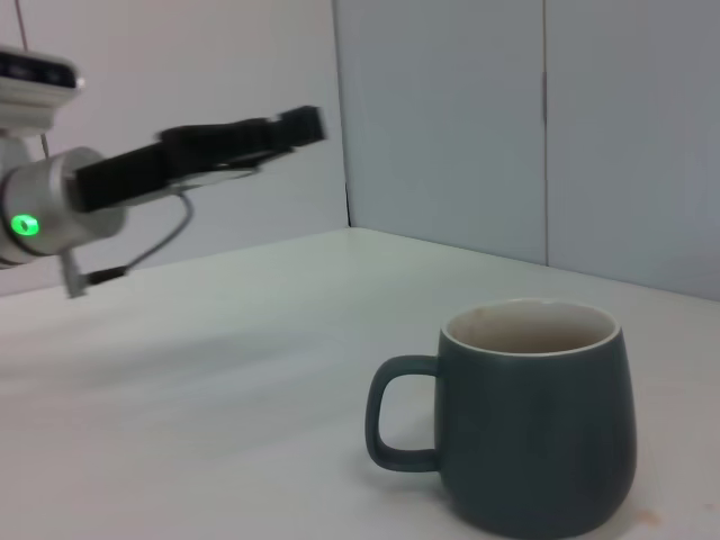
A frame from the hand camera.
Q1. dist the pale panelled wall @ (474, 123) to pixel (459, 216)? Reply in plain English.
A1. approx 122 mm

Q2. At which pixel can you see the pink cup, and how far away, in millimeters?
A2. This photo doesn't show any pink cup.

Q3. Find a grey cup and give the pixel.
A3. (538, 423)

